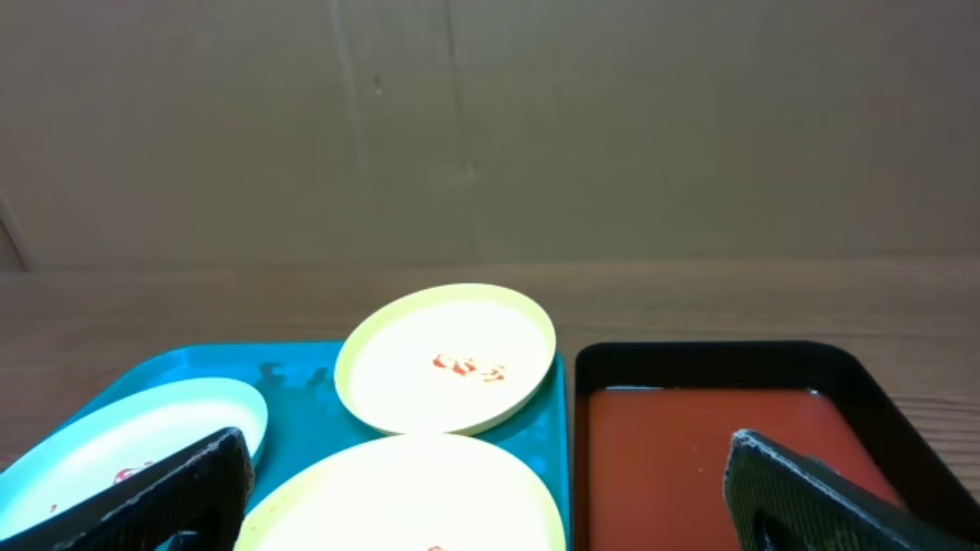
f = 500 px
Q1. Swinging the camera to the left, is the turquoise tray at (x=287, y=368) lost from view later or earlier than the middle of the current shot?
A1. later

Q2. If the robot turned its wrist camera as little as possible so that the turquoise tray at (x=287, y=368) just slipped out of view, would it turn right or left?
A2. right

